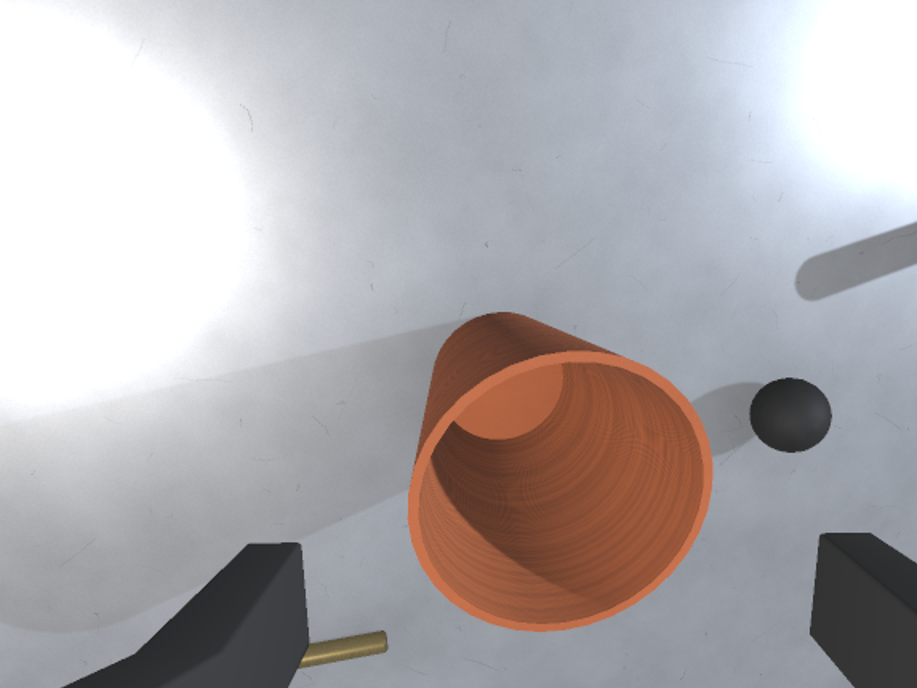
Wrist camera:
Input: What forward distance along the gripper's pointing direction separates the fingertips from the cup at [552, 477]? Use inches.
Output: 5.8 in
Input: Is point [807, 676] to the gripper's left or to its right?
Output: right
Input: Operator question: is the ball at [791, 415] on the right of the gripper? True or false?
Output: true
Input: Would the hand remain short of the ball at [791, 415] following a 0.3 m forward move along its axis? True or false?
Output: false
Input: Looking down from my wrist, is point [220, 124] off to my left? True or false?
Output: true
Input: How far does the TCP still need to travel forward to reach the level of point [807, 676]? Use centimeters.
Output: 24.2 cm
